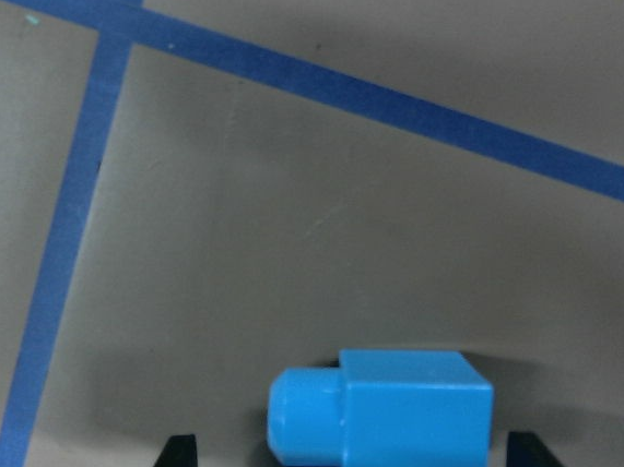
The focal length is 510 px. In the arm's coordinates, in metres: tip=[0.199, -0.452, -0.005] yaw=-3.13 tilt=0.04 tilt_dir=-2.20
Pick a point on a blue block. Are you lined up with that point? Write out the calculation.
Blue block: at (398, 419)
Spot straight below the gripper: (354, 442)
Offset right in the picture ≈ 0.009 m
Offset up in the picture ≈ 0.019 m
Picture right, in the arm's axes = (cos(yaw), sin(yaw)) = (cos(-3.13), sin(-3.13)) = (-1.000, -0.012)
Picture up, in the arm's axes = (-sin(yaw), cos(yaw)) = (0.012, -1.000)
Move = offset right * picture right + offset up * picture up = 0.009 * (-1.000, -0.012) + 0.019 * (0.012, -1.000) = (-0.009, -0.019) m
New position = tip + move = (0.199, -0.452) + (-0.009, -0.019) = (0.190, -0.471) m
Length of the move = sqrt((-0.009)^2 + (-0.019)^2) = 0.021 m
Lined up (within 0.02 m)? 0.021 >= 0.02, so no
